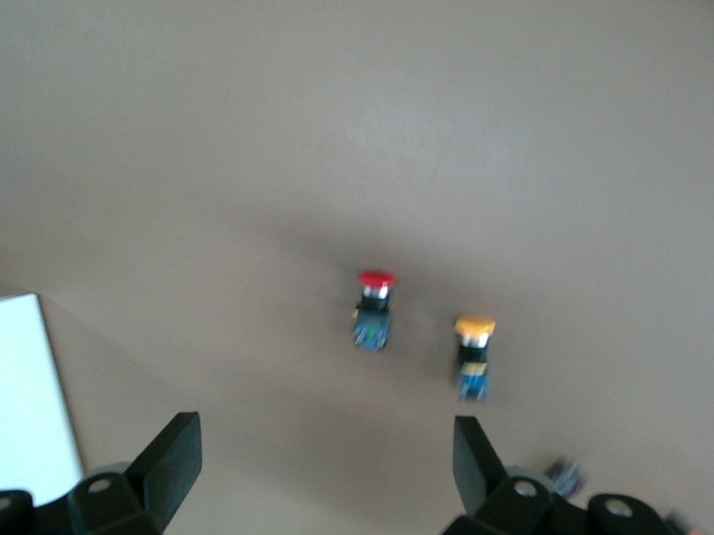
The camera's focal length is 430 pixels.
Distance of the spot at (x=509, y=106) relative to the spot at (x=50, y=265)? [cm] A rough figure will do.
54
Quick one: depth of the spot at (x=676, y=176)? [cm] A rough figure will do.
41
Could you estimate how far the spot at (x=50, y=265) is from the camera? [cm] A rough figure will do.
51
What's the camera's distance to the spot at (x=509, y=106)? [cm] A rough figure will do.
42
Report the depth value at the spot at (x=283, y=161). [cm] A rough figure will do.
45
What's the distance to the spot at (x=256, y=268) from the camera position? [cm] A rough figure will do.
48
